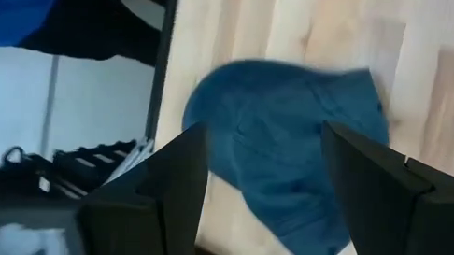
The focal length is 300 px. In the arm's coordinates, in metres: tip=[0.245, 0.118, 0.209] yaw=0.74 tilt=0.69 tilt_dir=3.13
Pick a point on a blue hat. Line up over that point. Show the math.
Blue hat: pixel (264, 102)
Spot straight below the gripper: (359, 122)
Offset right in the image ≈ -0.084 m
Offset up in the image ≈ 0.017 m
Image right, in the arm's axes = (cos(yaw), sin(yaw)) = (cos(0.74), sin(0.74)) = (0.738, 0.674)
Image up, in the arm's axes = (-sin(yaw), cos(yaw)) = (-0.674, 0.738)
Move = offset right * image right + offset up * image up = -0.084 * (0.738, 0.674) + 0.017 * (-0.674, 0.738) = (-0.073, -0.044) m
Goal = tip + move = (0.245, 0.118) + (-0.073, -0.044) = (0.172, 0.074) m
Distance to move = sqrt((-0.073)^2 + (-0.044)^2) = 0.085 m
Already lined up (within 0.02 m)? 0.085 >= 0.02, so no
